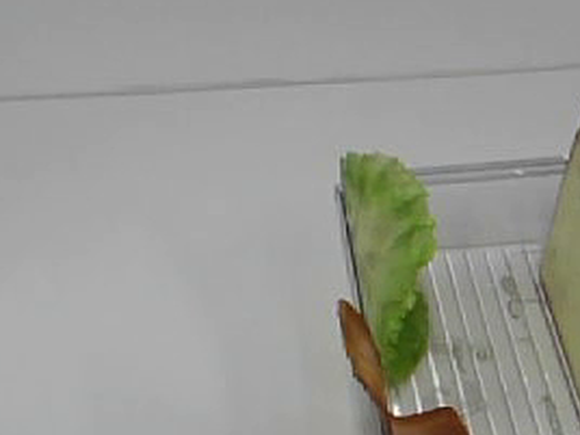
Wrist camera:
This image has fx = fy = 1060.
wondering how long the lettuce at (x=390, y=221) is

102 millimetres

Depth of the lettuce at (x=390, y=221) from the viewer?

493 millimetres

